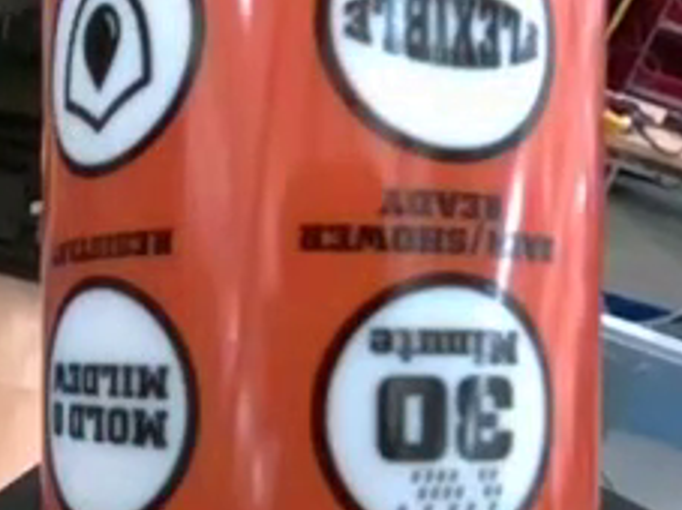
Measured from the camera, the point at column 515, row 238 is 2.7 inches away.
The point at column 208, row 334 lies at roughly 2.6 inches from the camera.
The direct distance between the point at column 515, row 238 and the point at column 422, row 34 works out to 0.6 inches.
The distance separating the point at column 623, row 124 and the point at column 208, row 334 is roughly 99.3 inches.
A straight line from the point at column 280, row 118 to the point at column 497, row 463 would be 1.1 inches long.
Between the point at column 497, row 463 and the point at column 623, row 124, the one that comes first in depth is the point at column 497, row 463.
